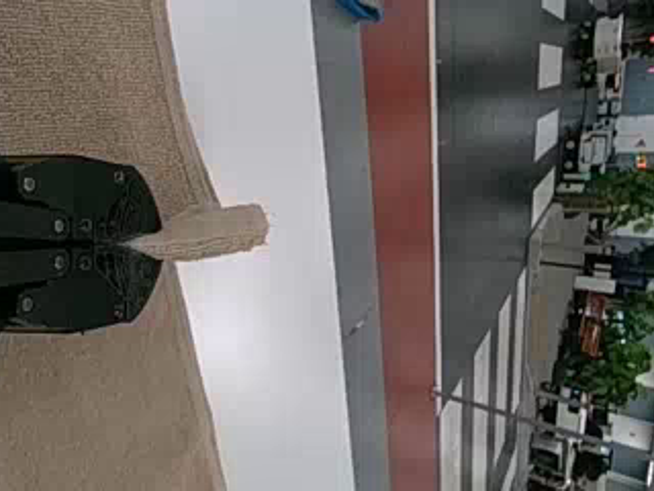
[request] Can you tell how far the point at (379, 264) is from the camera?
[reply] 99.3 inches
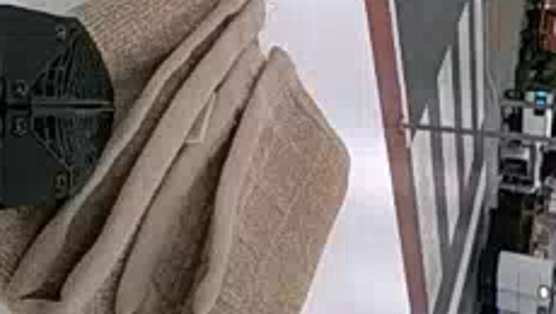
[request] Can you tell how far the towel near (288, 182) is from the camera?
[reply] 12.3 inches
